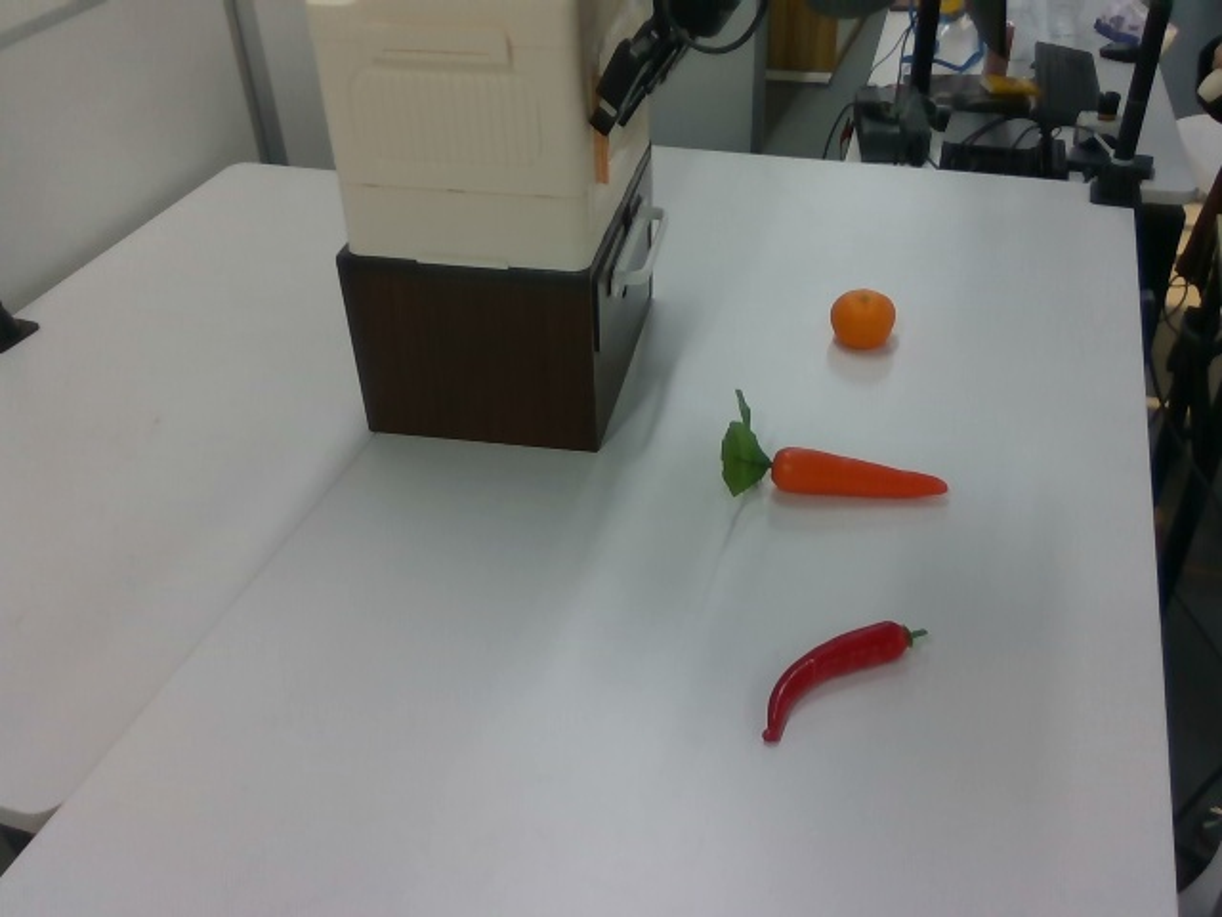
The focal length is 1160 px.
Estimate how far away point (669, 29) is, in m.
0.974
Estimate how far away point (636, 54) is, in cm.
96.8
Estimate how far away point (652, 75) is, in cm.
101.2
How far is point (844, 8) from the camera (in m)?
0.838
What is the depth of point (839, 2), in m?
0.833
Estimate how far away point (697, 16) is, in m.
0.964
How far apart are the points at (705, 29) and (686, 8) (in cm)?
2.6
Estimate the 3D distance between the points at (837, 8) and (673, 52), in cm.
19.5
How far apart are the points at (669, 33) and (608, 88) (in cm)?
7.0
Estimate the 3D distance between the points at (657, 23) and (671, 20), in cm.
1.2
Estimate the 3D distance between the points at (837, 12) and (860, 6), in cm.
2.0
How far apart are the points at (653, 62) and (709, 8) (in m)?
0.069
